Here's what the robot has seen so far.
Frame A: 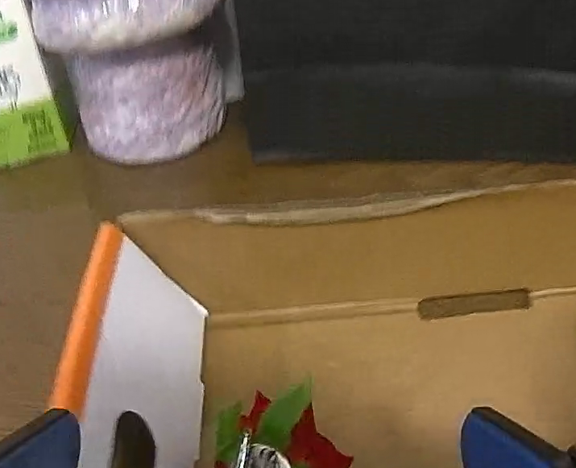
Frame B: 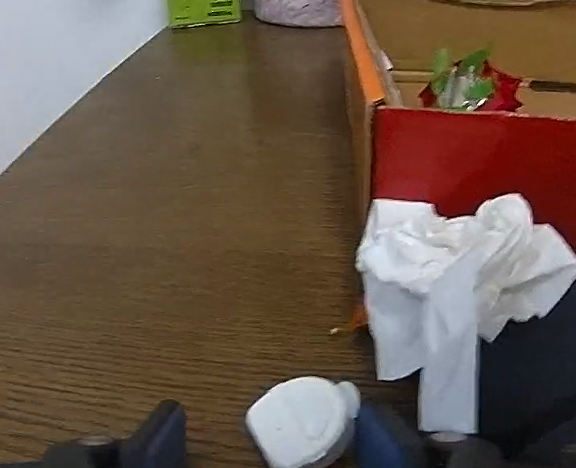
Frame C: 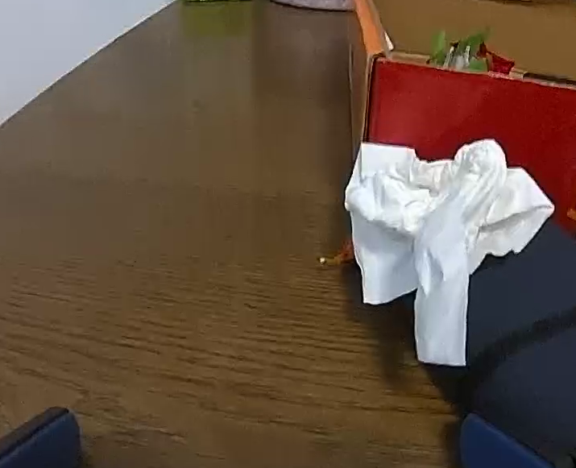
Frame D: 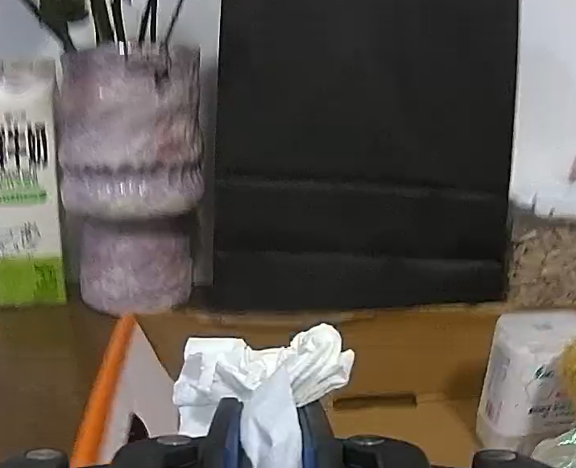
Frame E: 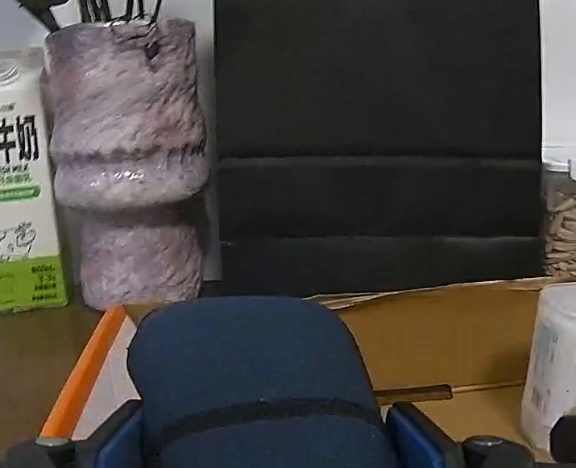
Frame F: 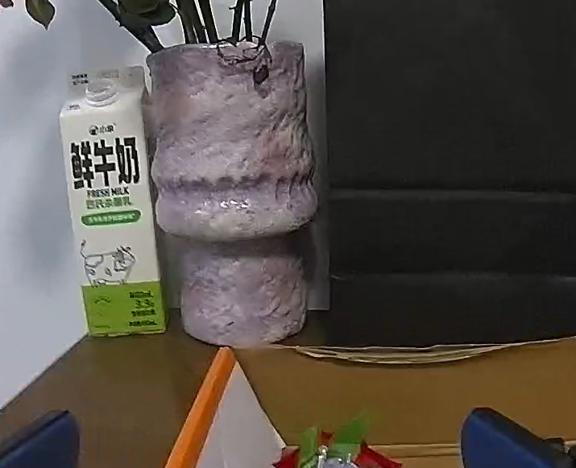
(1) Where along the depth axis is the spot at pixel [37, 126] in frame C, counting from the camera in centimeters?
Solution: 32.3 centimeters.
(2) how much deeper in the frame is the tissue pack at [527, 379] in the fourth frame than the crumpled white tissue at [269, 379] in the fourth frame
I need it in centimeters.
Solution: 17.7 centimeters.
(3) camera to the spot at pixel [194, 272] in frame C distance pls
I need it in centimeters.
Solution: 21.9 centimeters.
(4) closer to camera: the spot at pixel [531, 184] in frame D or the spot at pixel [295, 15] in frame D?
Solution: The spot at pixel [295, 15] in frame D.
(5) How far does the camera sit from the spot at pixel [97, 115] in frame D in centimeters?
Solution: 47.9 centimeters.
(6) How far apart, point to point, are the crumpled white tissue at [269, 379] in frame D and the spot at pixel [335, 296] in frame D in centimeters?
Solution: 39.1 centimeters.
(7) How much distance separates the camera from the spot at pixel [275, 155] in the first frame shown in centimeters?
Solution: 40.6 centimeters.
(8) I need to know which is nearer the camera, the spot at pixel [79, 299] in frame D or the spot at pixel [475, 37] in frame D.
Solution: The spot at pixel [475, 37] in frame D.
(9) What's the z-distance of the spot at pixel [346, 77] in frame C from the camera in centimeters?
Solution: 39.7 centimeters.
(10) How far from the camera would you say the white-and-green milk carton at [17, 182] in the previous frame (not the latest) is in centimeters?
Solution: 48.8 centimeters.
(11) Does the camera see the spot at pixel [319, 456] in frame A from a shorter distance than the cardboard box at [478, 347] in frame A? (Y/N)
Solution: Y.
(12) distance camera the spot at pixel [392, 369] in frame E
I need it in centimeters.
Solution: 34.9 centimeters.
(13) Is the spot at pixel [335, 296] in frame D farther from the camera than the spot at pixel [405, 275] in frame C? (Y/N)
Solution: Y.
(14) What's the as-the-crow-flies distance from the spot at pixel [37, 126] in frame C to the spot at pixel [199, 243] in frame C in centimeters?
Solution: 15.5 centimeters.
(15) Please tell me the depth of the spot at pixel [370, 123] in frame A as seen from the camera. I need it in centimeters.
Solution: 38.7 centimeters.
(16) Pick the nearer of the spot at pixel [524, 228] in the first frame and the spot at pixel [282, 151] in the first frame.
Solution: The spot at pixel [524, 228] in the first frame.
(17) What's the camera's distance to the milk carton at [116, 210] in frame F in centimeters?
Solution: 50.0 centimeters.
